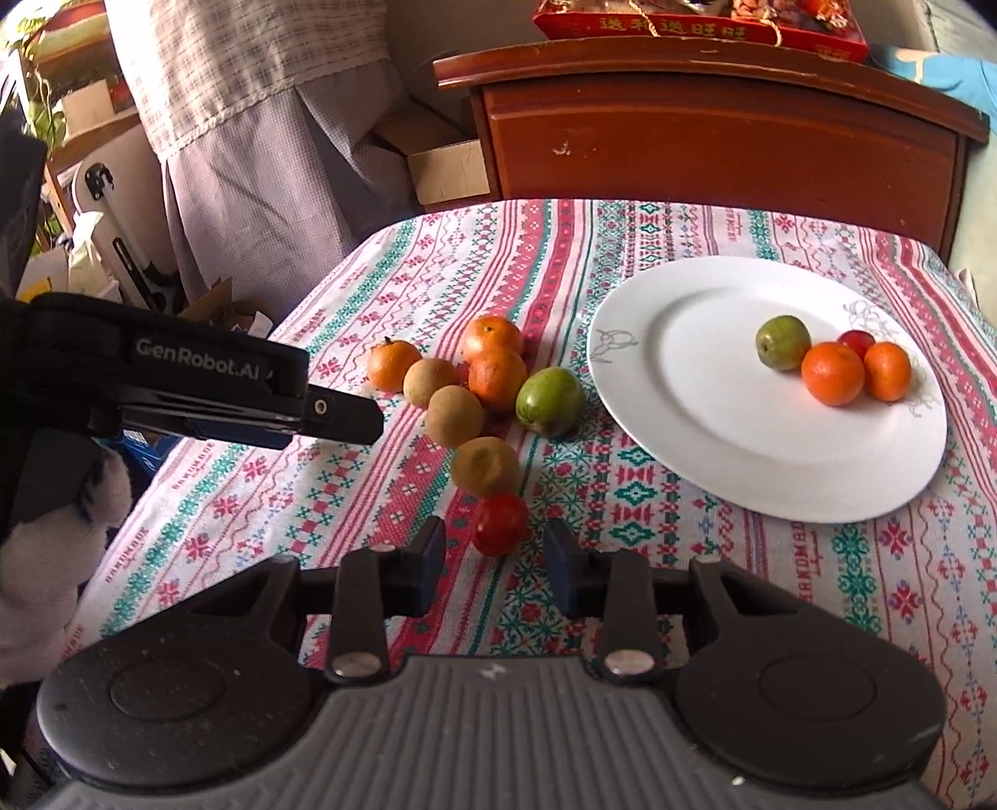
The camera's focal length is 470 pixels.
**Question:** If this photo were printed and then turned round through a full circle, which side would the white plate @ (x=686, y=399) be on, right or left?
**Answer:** right

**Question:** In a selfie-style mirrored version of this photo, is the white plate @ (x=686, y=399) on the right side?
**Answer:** no

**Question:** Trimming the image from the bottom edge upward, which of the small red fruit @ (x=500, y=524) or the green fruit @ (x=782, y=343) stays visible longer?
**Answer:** the green fruit

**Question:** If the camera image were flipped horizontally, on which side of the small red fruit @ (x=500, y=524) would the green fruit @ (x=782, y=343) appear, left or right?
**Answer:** left

